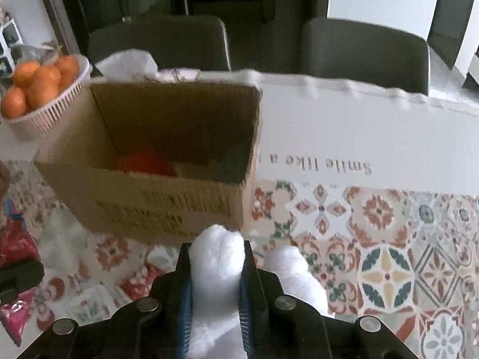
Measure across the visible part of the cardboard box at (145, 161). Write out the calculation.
Real size ~ 20.1 cm
Opposite edges: (144, 241), (148, 81)
Apparent size = sqrt((148 - 144)**2 + (241 - 81)**2) = 160 px
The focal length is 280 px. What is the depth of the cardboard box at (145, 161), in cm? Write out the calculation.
Distance = focal length * real size / apparent size = 280 * 20.1 / 160 = 35.2 cm
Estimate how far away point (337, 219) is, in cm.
35.4
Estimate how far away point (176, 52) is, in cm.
60.2
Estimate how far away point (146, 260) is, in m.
0.342
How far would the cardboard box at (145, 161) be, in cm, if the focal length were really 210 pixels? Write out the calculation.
Distance = focal length * real size / apparent size = 210 * 20.1 / 160 = 26.4 cm
